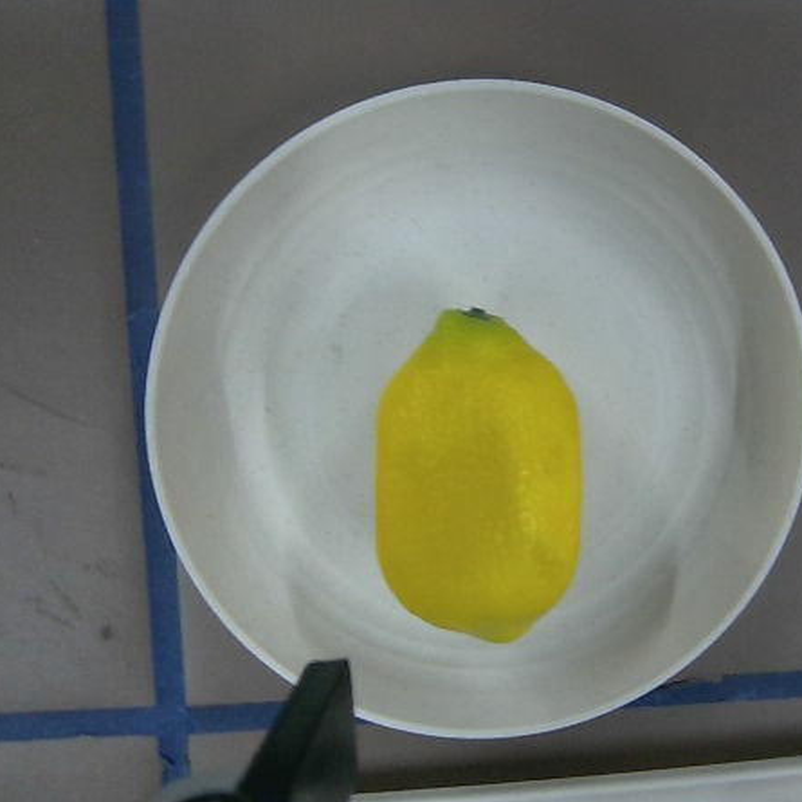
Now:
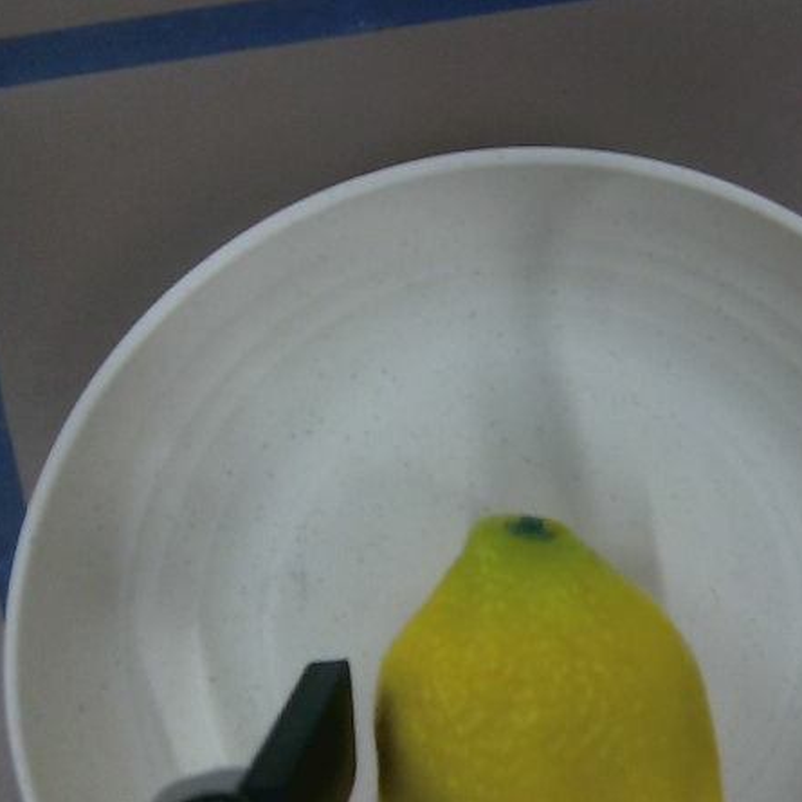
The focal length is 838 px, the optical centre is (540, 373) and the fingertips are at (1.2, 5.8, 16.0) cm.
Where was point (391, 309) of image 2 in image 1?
[423, 178]
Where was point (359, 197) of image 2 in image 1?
[415, 99]
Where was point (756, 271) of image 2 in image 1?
[662, 185]
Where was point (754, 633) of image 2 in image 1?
[630, 429]
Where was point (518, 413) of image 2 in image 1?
[496, 261]
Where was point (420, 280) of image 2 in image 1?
[446, 162]
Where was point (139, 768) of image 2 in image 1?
[214, 457]
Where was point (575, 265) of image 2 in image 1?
[549, 167]
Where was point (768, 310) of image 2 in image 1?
[667, 214]
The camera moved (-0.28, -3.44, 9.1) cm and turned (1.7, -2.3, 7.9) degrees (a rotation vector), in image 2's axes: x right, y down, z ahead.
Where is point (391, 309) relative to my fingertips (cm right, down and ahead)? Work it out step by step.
Same point in image 1: (423, 178)
Lens distortion: small
With the camera's turn undone = (423, 178) rotated by (-1.7, 2.3, -7.9) degrees = (434, 220)
Shift in y = 220 − 309 = -89 px
Pixels from centre = 220 − 373 = -153 px
Depth = (focal length × move down − pixels from centre × move ahead) / shift = (838 × (-3.44) − (-153) × 9.1) / (-89) = (-2882.72 − (-1392.3)) / (-89) = -1490.42 / (-89) = 16.7 cm
Right of the camera = (x − centre x) × depth / focal length = (391 − 540) × 16.7 / 838 = -3.0 cm
Down from the camera = (y − centre y) × depth / focal length = (309 − 373) × 16.7 / 838 = -1.3 cm
Offset = (right, down, depth) − fingertips = (-3.0, -1.3, 16.7) − (1.2, 5.8, 16.0) = (-4.2, -7.1, 0.7) cm
Between the fingers? no
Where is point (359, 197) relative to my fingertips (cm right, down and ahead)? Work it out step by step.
Same point in image 1: (415, 99)
Lens distortion: small
With the camera's turn undone = (415, 99) rotated by (-1.7, 2.3, -7.9) degrees = (416, 145)
Shift in x = 416 − 359 = 57 px
Pixels from centre = 416 − 540 = -124 px
Depth = (focal length × move right − pixels from centre × move ahead) / shift = (838 × (-0.28) − (-124) × 9.1) / 57 = (-234.64 − (-1128.4)) / 57 = 893.76 / 57 = 15.7 cm
Right of the camera = (x − centre x) × depth / focal length = (359 − 540) × 15.7 / 838 = -3.4 cm
Down from the camera = (y − centre y) × depth / focal length = (197 − 373) × 15.7 / 838 = -3.3 cm
Offset = (right, down, depth) − fingertips = (-3.4, -3.3, 15.7) − (1.2, 5.8, 16.0) = (-4.6, -9.1, -0.3) cm
Between the fingers? no
